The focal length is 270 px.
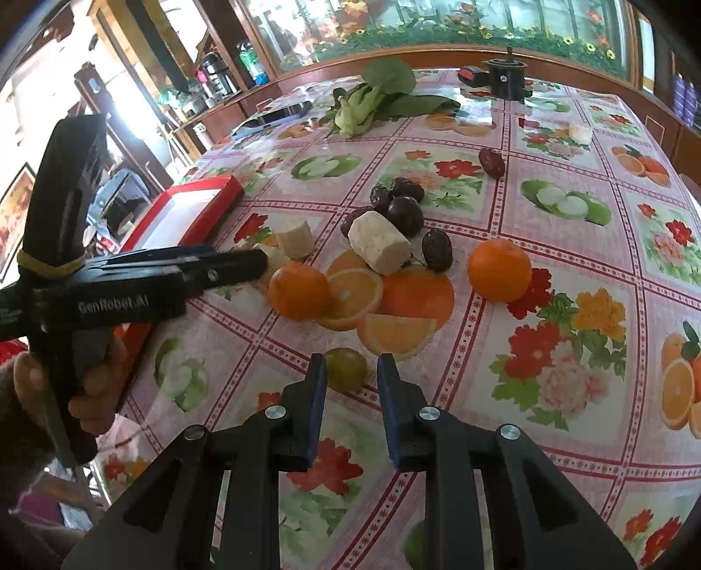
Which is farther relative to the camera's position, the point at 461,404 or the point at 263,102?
the point at 263,102

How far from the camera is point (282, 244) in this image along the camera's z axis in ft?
0.63

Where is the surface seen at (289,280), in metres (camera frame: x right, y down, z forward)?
(-0.033, -0.007, 0.146)

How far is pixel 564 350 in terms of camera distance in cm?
10.8

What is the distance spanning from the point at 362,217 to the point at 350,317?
0.207 ft

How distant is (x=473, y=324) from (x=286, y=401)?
104 millimetres

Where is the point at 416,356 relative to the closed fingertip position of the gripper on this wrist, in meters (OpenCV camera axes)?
(0.035, -0.002, 0.008)

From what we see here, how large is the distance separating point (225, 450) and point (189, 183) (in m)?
0.38

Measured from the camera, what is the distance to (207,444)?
0.200ft

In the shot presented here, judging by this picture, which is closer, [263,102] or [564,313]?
[564,313]

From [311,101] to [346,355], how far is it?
52.6 centimetres

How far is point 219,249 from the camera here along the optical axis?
24.6 centimetres

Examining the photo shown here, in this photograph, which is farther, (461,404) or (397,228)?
(397,228)

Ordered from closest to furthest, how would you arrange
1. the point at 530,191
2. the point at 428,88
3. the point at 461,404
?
the point at 461,404 → the point at 530,191 → the point at 428,88

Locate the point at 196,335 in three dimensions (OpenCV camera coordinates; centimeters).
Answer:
(-12.5, 3.6, 19.4)

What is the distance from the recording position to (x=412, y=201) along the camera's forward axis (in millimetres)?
168

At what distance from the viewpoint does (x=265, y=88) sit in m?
1.12

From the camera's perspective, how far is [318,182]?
0.25 m

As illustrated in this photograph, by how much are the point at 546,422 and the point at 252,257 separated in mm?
177

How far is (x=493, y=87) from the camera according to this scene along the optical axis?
0.899 feet

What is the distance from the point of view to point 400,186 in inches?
7.05

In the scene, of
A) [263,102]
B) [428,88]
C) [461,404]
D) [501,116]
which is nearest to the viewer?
[461,404]

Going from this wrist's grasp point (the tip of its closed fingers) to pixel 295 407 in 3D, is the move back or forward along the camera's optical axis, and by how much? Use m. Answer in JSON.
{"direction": "back", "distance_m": 0.045}

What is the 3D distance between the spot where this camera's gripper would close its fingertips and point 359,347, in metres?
0.02

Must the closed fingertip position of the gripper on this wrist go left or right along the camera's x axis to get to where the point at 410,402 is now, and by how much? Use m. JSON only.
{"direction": "right", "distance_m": 0.020}

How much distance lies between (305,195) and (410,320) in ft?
0.54

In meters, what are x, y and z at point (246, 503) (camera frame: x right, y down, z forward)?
(-0.023, 0.047, 0.043)
